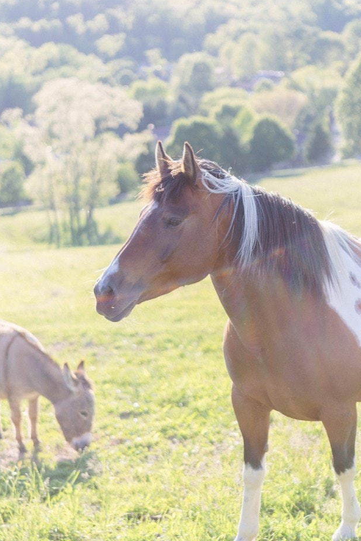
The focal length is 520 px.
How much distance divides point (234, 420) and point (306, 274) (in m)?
3.00

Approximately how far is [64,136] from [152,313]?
20642 millimetres

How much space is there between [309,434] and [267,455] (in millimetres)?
583

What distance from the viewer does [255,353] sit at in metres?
2.75

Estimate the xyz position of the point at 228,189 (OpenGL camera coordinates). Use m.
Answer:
(0.23, 0.39, -2.50)

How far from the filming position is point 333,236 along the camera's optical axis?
9.33ft

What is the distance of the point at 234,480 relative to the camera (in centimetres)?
408

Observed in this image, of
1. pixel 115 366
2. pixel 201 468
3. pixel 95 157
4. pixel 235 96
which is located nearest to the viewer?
pixel 201 468

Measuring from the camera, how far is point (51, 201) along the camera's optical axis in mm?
29641

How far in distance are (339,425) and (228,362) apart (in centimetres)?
69

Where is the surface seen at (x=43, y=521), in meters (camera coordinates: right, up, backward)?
(-0.93, -1.70, -3.55)

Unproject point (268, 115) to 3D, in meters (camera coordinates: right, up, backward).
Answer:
(7.52, 13.21, -44.43)

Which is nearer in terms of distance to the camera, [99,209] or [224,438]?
[224,438]

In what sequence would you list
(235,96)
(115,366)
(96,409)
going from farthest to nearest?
(235,96) > (115,366) > (96,409)

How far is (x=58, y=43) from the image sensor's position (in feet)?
248

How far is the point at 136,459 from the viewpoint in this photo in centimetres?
483

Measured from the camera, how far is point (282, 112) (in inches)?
2307

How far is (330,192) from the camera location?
25610mm

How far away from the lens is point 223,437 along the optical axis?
5008 millimetres

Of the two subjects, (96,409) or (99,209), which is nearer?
(96,409)

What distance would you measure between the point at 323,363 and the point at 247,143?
4081 cm

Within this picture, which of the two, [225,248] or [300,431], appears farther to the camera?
[300,431]

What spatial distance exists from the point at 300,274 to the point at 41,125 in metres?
29.4
